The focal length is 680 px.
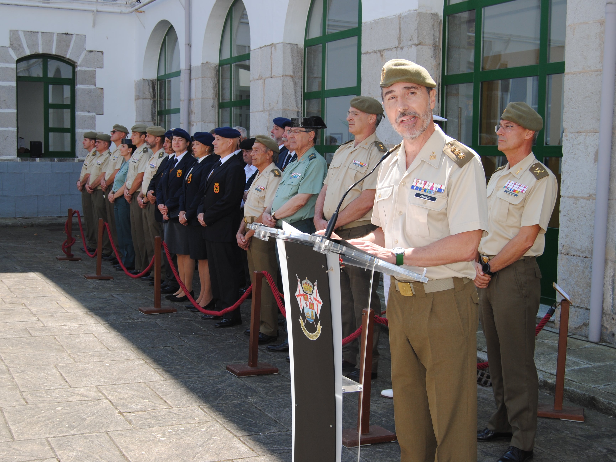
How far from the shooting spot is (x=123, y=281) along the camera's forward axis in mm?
8815

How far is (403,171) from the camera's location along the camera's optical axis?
290 cm

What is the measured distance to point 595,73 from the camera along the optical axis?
5560 millimetres

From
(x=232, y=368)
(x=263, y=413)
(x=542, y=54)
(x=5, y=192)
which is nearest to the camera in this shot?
(x=263, y=413)

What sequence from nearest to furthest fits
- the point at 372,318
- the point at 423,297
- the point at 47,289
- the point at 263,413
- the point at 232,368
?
the point at 423,297
the point at 372,318
the point at 263,413
the point at 232,368
the point at 47,289

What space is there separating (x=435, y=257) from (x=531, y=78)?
4.48m

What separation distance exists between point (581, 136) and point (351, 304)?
2419mm

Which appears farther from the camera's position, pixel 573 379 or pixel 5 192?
pixel 5 192

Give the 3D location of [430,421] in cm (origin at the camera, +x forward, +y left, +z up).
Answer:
(287, -52, -81)

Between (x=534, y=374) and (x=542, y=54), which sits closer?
(x=534, y=374)

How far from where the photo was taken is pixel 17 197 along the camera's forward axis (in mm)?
15270

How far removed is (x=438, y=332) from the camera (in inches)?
108

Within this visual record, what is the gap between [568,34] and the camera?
575 centimetres

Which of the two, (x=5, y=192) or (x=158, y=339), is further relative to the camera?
(x=5, y=192)

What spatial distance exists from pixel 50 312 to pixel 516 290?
500 cm

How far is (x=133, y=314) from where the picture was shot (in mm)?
7015

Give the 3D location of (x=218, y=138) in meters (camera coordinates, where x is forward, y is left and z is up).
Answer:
(6.97, 0.92, 0.96)

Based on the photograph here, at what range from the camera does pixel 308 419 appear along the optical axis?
275cm

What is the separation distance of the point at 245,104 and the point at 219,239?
5481 millimetres

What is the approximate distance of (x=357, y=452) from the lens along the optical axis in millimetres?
3837

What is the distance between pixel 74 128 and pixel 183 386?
1258 cm

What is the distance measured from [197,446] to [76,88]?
1356cm

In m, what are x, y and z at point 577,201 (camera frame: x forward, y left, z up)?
(5.74, -2.28, 0.25)
